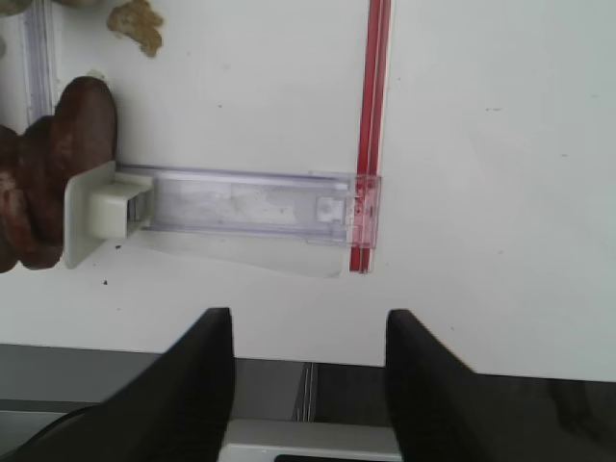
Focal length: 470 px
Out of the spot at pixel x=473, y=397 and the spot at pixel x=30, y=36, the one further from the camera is the spot at pixel x=30, y=36.
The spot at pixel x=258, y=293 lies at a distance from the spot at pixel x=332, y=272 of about 1.7 inches.
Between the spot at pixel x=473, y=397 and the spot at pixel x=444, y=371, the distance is 0.4 inches.
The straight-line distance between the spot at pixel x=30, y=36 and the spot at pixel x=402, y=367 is 9.1 inches.
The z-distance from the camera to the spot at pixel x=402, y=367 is 3.9 inches.
